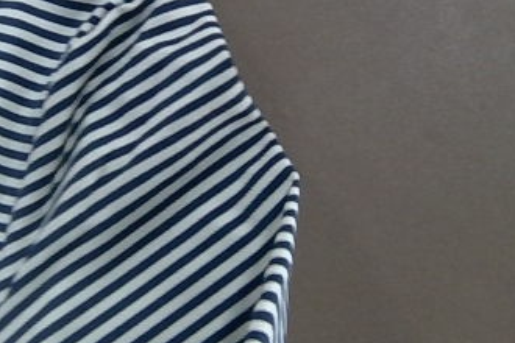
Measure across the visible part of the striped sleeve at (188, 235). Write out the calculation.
True size: about 9.0 cm
Edges: (12, 218), (292, 246)
Size in pixels = sqrt((292 - 12)^2 + (246 - 218)^2) = 281 px
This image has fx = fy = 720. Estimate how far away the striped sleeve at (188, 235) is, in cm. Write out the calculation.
Depth = focal length * true size / size in pixels = 720 * 9.0 / 281 = 23.1 cm
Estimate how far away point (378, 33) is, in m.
0.24
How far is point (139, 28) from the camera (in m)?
0.24
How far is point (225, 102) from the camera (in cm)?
23.2
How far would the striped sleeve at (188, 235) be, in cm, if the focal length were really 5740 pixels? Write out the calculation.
Depth = focal length * true size / size in pixels = 5740 * 9.0 / 281 = 183.8 cm
